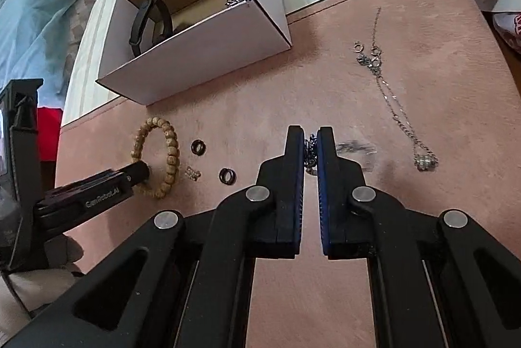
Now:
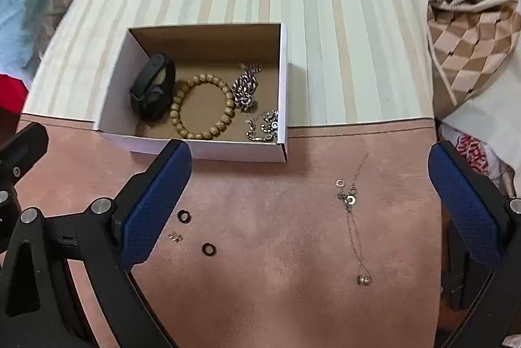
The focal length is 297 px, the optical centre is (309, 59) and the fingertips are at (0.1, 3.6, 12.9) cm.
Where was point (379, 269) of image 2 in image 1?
[441, 141]
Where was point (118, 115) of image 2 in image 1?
[119, 60]
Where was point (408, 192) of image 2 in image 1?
[443, 33]
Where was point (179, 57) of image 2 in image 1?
[174, 5]
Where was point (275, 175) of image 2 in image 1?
[283, 66]
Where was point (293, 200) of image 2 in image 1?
[307, 83]
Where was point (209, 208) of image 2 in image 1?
[221, 126]
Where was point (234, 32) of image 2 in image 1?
out of view
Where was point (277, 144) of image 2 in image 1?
[248, 1]
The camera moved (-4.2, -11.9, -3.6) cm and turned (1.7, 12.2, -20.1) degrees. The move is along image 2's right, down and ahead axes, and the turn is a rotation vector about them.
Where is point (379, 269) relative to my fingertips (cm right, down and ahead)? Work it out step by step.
Match in image 1: (441, 141)
Lens distortion: too large to triangulate
Estimated depth ~ 22.5 cm
Right of the camera ~ 6.6 cm
Down from the camera ~ 19.9 cm
Offset = (right, down, depth) - fingertips = (6.6, 19.9, 22.5) - (0.1, 3.6, 12.9) = (6.5, 16.3, 9.6) cm
If I closed now, would that point be between the fingertips? no
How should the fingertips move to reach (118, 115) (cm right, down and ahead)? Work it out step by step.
Match in image 1: (119, 60)
Lens distortion: too large to triangulate
Estimated depth ~ 25.5 cm
Right of the camera ~ -19.6 cm
Down from the camera ~ 5.7 cm
Offset = (right, down, depth) - fingertips = (-19.6, 5.7, 25.5) - (0.1, 3.6, 12.9) = (-19.7, 2.1, 12.6) cm
If I closed now, would that point be between the fingertips? no
